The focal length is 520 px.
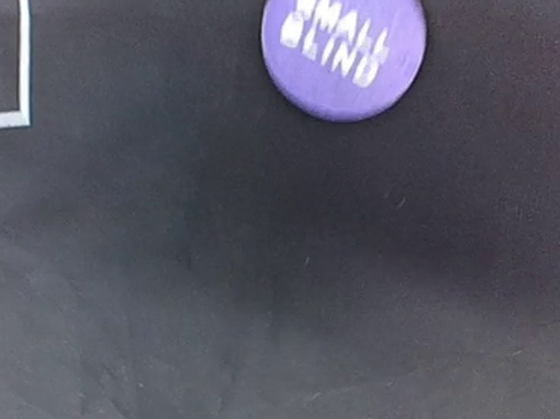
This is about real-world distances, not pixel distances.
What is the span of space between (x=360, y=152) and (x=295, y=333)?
0.187 feet

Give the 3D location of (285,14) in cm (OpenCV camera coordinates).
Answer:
(0.2, -5.6, 14.1)

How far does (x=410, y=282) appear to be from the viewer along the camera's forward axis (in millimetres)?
152

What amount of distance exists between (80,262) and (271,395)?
71 mm

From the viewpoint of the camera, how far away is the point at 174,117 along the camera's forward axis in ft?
0.477

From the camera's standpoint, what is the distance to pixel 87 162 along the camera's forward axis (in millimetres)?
145

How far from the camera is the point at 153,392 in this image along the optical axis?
0.151 m

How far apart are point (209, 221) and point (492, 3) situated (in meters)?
0.112

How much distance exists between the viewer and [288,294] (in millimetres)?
151

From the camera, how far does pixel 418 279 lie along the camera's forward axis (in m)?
0.152

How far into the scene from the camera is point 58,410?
150 mm

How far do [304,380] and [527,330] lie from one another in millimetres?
76

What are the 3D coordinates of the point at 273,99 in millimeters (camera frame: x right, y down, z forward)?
(-2, -32, 146)

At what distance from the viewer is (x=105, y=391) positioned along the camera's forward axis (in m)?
0.150

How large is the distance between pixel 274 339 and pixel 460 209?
0.069 meters

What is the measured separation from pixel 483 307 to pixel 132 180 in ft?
0.377

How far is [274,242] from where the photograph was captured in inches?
5.88

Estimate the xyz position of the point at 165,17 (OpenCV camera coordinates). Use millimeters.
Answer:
(-33, -57, 143)
